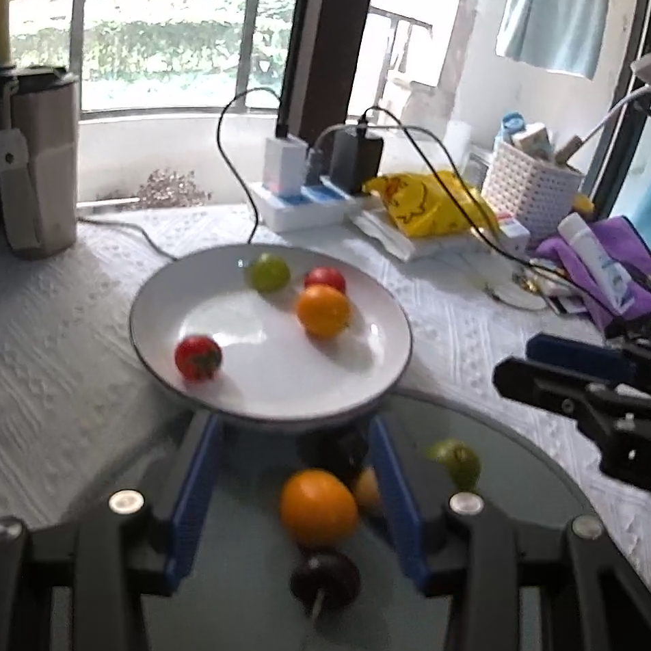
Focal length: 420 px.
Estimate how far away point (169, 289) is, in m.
0.28
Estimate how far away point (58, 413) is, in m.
0.21
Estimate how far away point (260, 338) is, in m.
0.28
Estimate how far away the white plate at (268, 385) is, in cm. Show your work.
Actual span ~ 17.3 cm
Edge pixels: (129, 322), (412, 351)
Span in pixels = sqrt((412 - 129)**2 + (351 - 322)**2) = 284 px
Depth = focal length * actual span / span in pixels = 420 * 17.3 / 284 = 25.6 cm
